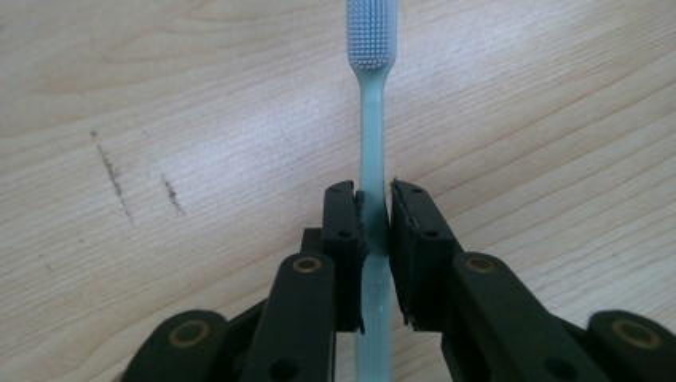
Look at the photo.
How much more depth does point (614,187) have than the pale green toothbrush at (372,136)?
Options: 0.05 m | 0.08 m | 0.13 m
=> 0.05 m
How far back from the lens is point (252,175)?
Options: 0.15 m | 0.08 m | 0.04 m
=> 0.15 m
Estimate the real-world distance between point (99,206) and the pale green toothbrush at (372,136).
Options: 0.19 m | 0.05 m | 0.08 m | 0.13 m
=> 0.13 m
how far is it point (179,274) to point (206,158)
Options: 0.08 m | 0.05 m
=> 0.05 m
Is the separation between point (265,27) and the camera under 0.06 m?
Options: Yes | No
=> No
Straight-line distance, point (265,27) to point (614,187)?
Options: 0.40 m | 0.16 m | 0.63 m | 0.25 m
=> 0.16 m
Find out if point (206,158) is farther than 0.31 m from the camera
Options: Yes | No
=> No
